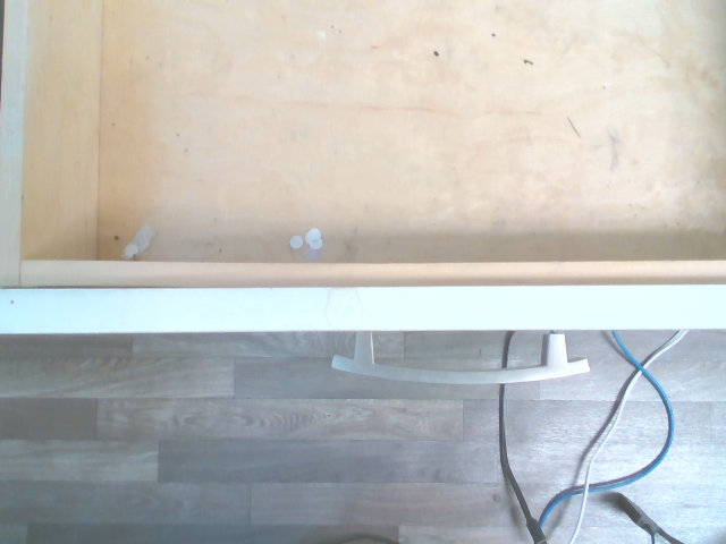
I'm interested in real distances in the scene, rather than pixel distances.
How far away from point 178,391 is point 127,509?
198mm

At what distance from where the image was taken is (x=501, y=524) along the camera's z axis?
1088 millimetres

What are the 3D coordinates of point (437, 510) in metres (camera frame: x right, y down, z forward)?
(0.115, 0.387, 1.090)

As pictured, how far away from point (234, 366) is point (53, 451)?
1.026 ft

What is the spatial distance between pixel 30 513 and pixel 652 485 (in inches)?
38.77

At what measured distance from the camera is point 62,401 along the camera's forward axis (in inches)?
43.77

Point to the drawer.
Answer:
(374, 244)

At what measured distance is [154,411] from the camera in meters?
1.108

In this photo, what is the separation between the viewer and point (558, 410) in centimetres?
111.0

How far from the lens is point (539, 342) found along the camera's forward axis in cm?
111.7

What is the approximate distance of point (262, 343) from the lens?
111.9cm

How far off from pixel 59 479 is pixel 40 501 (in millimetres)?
45

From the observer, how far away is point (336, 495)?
1093 mm

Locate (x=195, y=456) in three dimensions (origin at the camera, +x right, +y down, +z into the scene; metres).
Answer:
(-0.268, 0.304, 1.101)

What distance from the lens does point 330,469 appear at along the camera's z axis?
1097mm
